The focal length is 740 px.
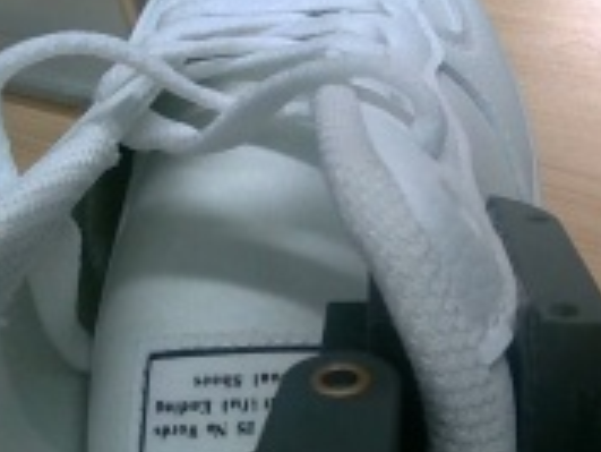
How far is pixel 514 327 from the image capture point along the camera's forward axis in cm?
7.9

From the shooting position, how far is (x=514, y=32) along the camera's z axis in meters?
0.284

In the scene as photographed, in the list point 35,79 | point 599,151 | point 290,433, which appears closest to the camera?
point 290,433

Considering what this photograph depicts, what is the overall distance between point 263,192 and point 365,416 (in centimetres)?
5.0

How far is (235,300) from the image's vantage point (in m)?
0.100

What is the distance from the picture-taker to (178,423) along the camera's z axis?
0.095 metres

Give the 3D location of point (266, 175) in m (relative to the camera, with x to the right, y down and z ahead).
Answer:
(-0.005, -0.008, 0.111)

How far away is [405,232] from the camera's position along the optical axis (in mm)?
77

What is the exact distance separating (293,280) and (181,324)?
0.016 metres

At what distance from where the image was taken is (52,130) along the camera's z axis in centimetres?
27.5

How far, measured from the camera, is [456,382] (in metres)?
0.073

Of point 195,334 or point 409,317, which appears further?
point 195,334

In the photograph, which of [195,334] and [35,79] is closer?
[195,334]

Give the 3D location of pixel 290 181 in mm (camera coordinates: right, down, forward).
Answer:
(-1, -7, 110)

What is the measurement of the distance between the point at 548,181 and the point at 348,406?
191 mm

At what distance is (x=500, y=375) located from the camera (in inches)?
2.95

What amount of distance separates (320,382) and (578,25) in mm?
257

